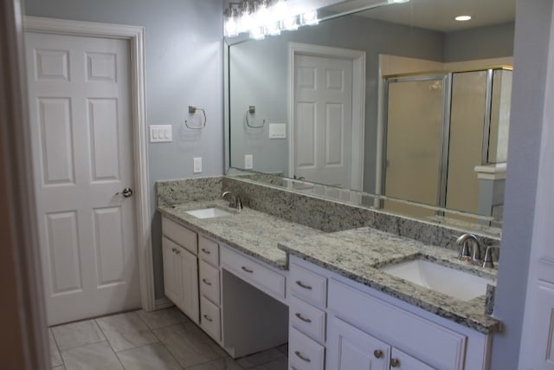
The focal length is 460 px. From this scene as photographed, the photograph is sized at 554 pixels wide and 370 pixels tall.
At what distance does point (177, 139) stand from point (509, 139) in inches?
97.8

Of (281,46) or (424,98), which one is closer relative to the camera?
(424,98)

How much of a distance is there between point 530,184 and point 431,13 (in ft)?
3.67

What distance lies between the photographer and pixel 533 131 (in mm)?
1189

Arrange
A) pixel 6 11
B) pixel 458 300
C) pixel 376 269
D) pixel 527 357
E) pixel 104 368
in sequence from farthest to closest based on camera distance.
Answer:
pixel 104 368 → pixel 376 269 → pixel 458 300 → pixel 527 357 → pixel 6 11

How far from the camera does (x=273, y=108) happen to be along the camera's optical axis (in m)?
3.17

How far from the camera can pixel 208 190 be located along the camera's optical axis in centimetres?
351

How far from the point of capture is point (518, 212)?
49.1 inches

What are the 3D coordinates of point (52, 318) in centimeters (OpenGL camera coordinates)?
(-156, -93, -318)

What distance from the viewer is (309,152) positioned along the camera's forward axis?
2906mm

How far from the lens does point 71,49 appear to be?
297 centimetres

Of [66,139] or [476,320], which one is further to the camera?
[66,139]

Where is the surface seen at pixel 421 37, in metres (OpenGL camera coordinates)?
(0.67, 0.68, -2.10)

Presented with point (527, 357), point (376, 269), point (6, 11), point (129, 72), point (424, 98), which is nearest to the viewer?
point (6, 11)

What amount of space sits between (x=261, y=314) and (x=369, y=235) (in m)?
0.96

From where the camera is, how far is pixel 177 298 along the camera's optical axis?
3199 millimetres

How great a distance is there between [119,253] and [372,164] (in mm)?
1971

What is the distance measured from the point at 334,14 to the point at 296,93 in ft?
1.88

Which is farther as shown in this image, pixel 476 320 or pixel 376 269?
pixel 376 269

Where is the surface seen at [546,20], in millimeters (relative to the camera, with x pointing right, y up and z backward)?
(674, 411, -1142)

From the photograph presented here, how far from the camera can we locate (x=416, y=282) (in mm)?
1922

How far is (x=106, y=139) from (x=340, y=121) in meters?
1.63

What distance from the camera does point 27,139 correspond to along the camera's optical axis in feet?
1.57
